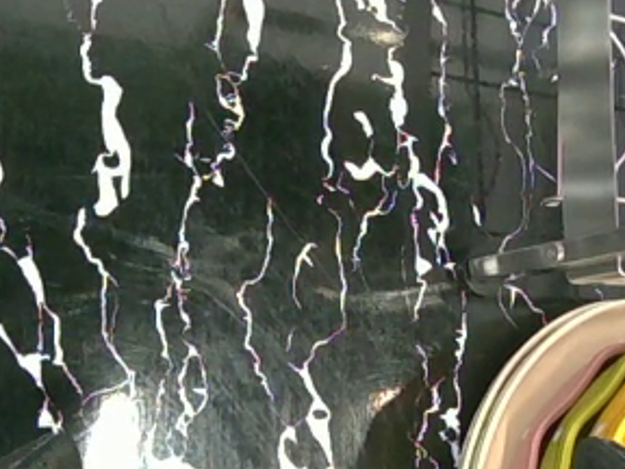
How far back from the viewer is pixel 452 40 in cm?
40.4

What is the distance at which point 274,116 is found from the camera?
0.36 m

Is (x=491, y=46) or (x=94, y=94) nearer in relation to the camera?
(x=94, y=94)

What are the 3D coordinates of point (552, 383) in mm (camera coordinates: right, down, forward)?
(106, 65, 365)

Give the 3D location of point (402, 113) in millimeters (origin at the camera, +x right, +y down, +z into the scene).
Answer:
(40, -53, 386)

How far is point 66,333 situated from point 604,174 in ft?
0.70

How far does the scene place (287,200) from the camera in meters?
0.35

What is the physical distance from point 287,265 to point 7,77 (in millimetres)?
125

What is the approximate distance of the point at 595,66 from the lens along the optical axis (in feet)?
1.12

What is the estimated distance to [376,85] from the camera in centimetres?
38.2

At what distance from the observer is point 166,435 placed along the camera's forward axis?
318 mm

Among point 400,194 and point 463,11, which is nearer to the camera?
point 400,194

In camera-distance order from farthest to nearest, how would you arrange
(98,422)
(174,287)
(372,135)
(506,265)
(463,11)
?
(463,11), (372,135), (506,265), (174,287), (98,422)

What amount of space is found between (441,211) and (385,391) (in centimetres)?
8.7

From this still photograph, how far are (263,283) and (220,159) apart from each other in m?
0.05

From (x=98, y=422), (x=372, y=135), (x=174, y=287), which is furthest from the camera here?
(x=372, y=135)

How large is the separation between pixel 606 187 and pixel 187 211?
16.4 cm

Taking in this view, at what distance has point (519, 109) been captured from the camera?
41.6 cm

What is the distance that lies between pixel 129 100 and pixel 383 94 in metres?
0.11

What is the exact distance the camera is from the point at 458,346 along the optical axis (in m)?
0.38

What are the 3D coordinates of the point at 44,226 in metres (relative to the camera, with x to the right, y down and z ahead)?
(-0.096, -0.002, 0.311)

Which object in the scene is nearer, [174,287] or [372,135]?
[174,287]

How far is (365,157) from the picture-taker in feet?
1.23
